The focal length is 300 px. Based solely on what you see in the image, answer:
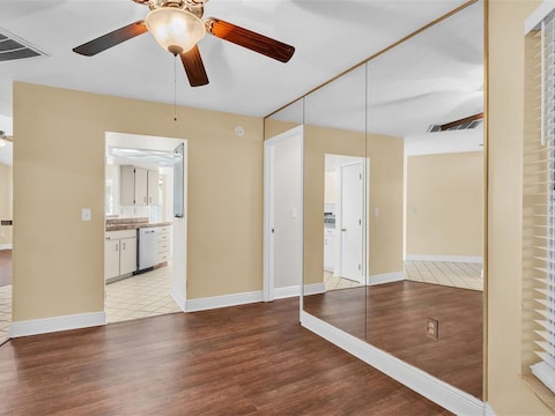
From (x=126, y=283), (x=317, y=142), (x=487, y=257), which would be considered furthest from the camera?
(x=126, y=283)

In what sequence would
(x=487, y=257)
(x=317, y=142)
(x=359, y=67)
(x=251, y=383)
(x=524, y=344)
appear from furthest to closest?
(x=317, y=142) → (x=359, y=67) → (x=251, y=383) → (x=487, y=257) → (x=524, y=344)

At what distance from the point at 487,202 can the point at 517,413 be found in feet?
3.48

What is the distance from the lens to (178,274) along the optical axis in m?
4.06

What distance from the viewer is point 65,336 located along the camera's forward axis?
2896mm

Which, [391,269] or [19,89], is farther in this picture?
[19,89]

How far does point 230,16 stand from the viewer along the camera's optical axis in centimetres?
199

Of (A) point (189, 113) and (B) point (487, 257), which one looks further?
(A) point (189, 113)

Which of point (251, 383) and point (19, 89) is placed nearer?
point (251, 383)

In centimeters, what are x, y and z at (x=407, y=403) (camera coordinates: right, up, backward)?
(86, -131, -207)

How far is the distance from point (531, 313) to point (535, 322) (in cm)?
4

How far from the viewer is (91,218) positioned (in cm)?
322

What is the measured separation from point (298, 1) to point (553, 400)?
2332mm

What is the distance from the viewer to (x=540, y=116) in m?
1.45

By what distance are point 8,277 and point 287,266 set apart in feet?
17.3

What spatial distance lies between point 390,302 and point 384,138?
1.33 m

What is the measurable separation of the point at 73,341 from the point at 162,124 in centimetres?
255

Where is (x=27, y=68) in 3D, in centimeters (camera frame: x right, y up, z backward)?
(-234, 130, -261)

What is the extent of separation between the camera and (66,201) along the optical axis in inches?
122

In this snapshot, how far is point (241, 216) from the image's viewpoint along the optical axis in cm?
409

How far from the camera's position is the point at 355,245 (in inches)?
111

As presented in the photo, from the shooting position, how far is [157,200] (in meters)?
7.47

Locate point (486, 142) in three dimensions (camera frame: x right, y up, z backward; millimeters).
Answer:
(1199, 379, -1824)
